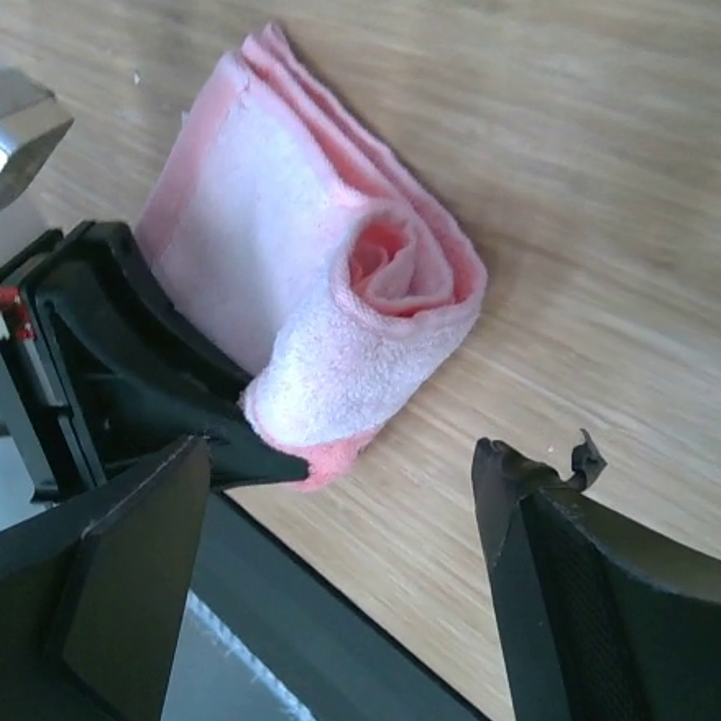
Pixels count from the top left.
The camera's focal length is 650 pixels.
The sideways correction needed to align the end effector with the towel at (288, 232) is 0.9 inches to the left.
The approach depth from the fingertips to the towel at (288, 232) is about 4.7 inches.
